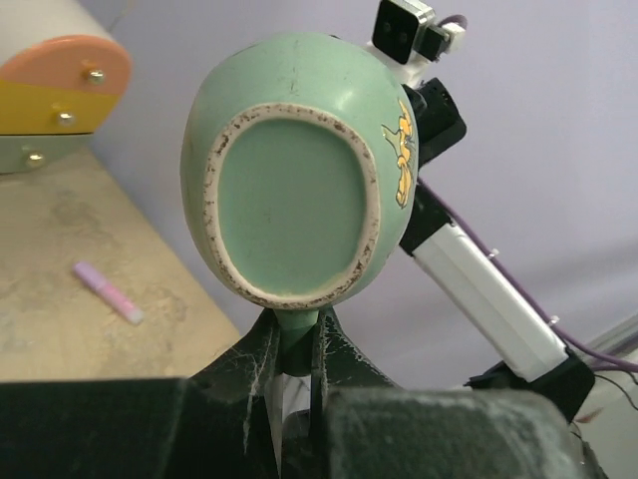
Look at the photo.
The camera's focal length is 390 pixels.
Not the length, the width: how wide is the teal mug at (x=300, y=152) (centimeters)? A rough figure will do.
7cm
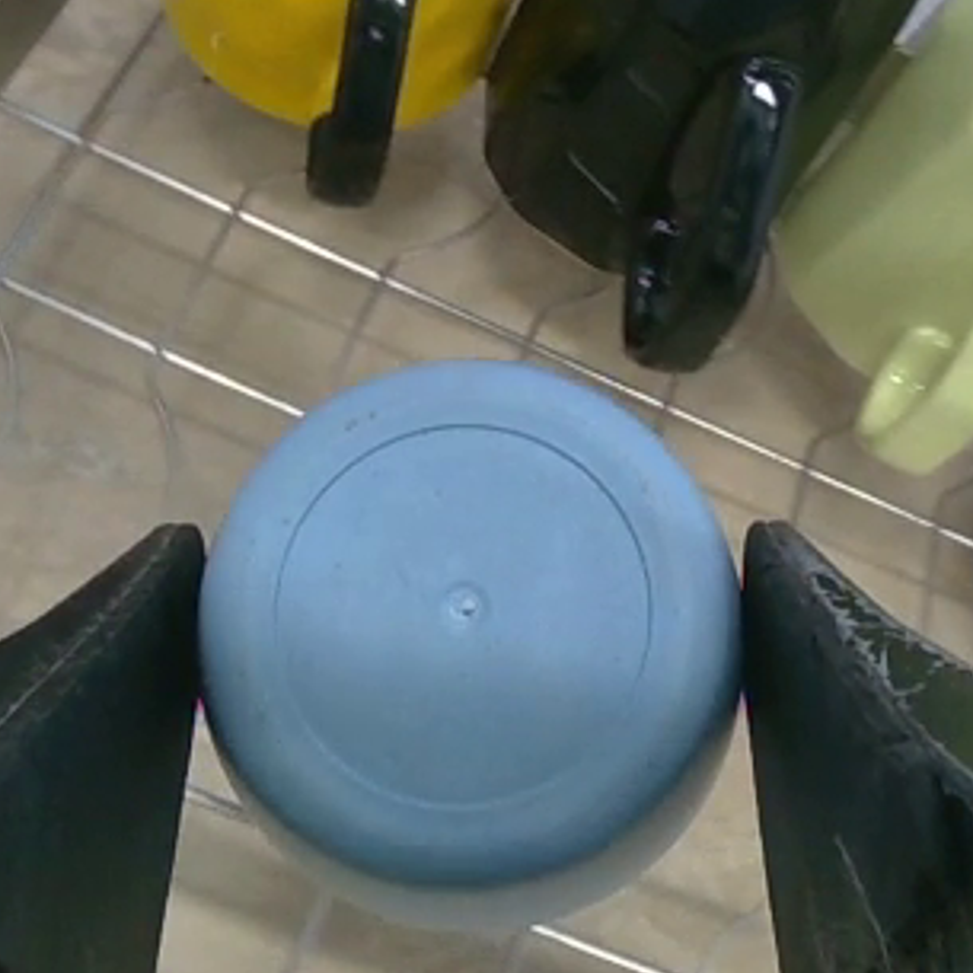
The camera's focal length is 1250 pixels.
Not the length, the width: how wide is the blue cup at (x=476, y=591) (centimeters)? A rough figure will do.
5cm
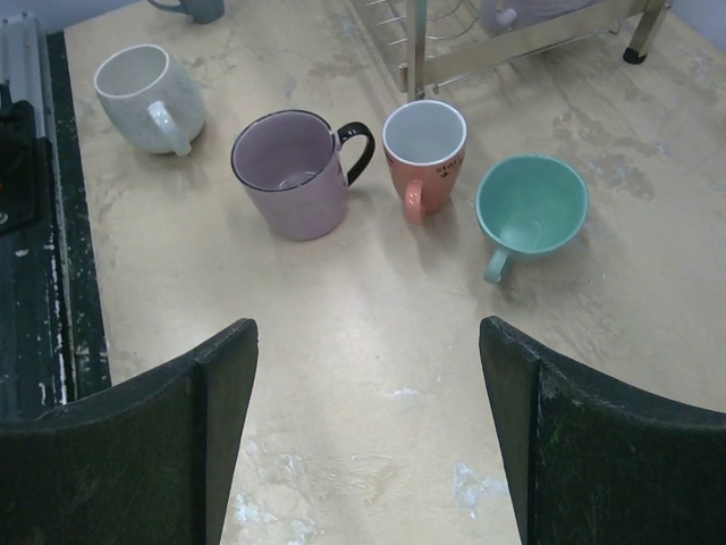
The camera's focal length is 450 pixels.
Not the length, the width: how wide is the cup at (x=424, y=133) (centimeters)? A rough figure will do.
6cm
